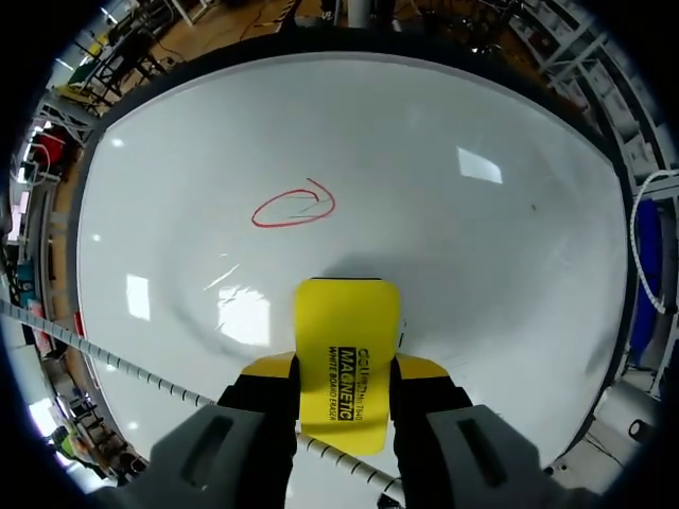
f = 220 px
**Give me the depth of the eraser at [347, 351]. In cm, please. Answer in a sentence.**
The eraser at [347, 351] lies at roughly 9.3 cm from the camera.

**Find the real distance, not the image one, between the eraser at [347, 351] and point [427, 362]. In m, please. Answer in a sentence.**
The distance of the eraser at [347, 351] from point [427, 362] is about 0.037 m.

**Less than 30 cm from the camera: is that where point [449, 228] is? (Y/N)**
Y.

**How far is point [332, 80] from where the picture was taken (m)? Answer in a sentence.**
The estimated depth of point [332, 80] from the camera is 0.138 m.

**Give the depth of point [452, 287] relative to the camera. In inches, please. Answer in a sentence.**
From the lens, point [452, 287] is about 5.4 in away.

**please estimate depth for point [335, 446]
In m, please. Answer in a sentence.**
The z-distance from the camera to point [335, 446] is 0.090 m.

